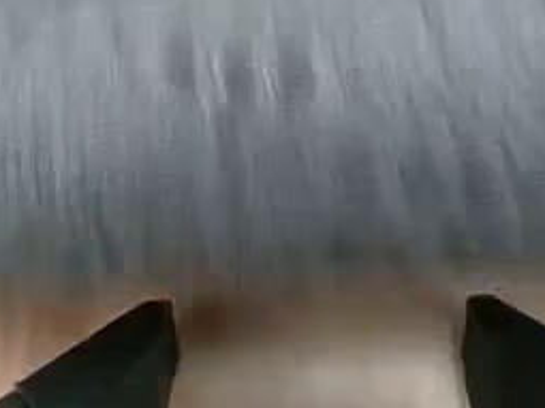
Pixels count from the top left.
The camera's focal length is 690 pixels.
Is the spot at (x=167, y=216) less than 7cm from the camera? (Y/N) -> N
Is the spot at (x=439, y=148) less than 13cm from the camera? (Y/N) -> Y
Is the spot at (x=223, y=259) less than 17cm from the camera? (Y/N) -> Y
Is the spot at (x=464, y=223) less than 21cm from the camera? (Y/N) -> Y
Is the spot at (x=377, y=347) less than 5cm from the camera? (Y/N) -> N
